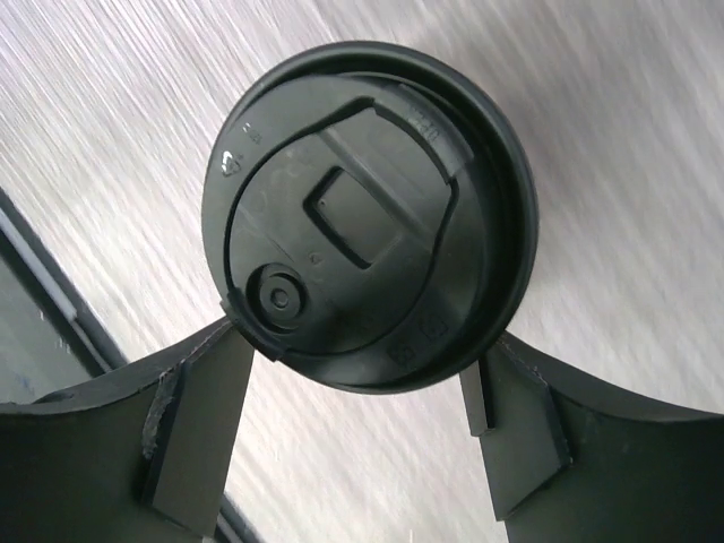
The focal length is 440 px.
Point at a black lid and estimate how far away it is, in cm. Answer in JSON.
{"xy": [370, 217], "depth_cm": 9.4}
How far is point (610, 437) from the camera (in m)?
0.06
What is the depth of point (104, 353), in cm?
30.8
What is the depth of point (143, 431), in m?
0.08
